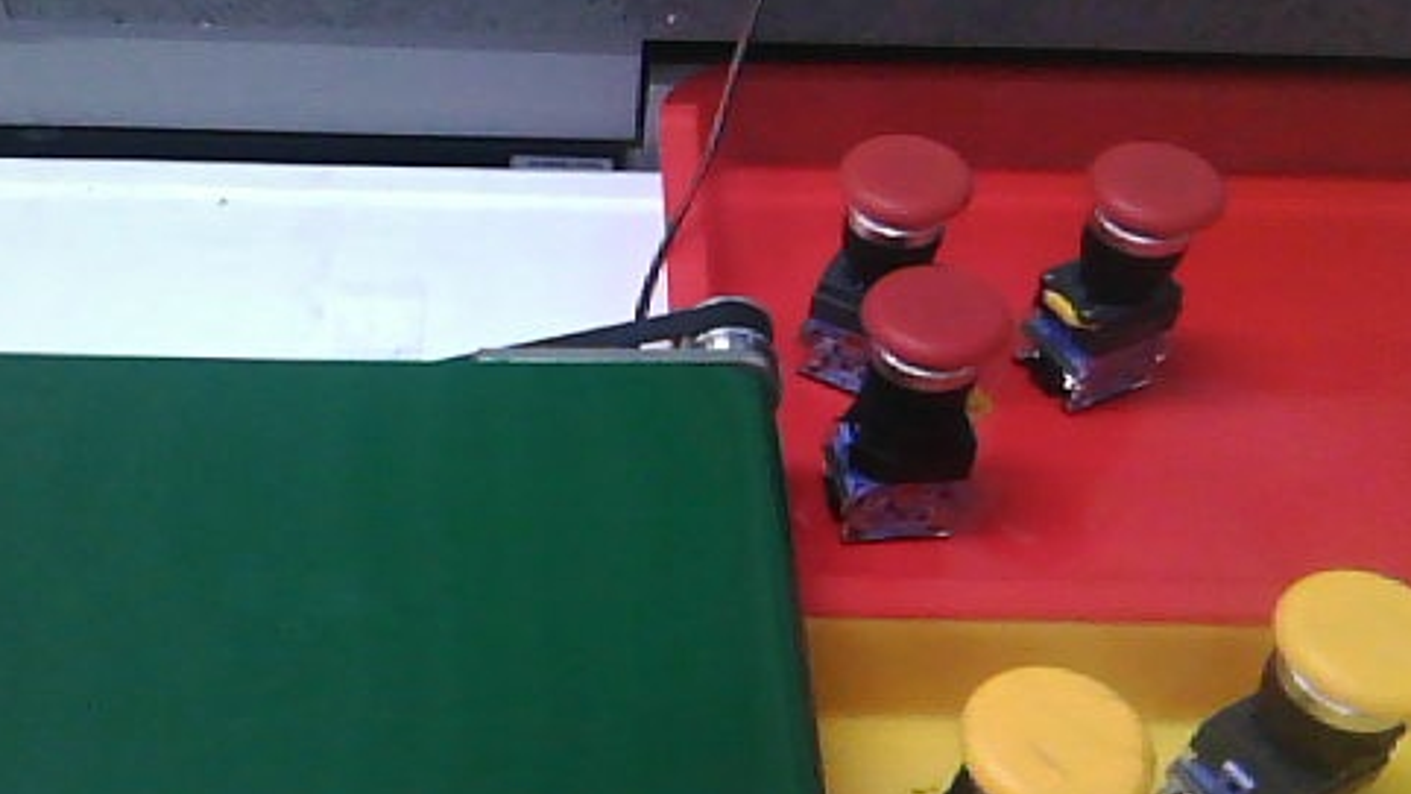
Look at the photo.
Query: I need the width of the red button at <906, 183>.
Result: About 0.035 meters
